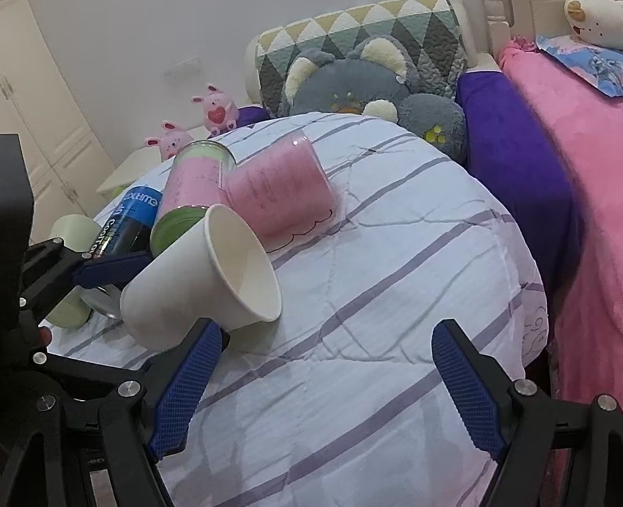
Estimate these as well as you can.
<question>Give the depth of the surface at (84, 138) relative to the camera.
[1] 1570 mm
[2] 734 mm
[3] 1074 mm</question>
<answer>[1] 1570 mm</answer>
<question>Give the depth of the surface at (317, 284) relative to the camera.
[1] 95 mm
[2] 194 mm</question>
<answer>[2] 194 mm</answer>
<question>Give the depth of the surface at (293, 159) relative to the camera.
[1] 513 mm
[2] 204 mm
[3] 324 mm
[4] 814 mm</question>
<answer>[2] 204 mm</answer>
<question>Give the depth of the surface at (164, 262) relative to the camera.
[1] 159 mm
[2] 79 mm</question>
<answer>[1] 159 mm</answer>
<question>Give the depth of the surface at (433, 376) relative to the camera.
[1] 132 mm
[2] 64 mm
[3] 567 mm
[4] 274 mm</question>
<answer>[1] 132 mm</answer>
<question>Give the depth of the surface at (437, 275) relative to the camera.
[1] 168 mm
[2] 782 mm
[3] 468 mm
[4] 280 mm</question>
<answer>[1] 168 mm</answer>
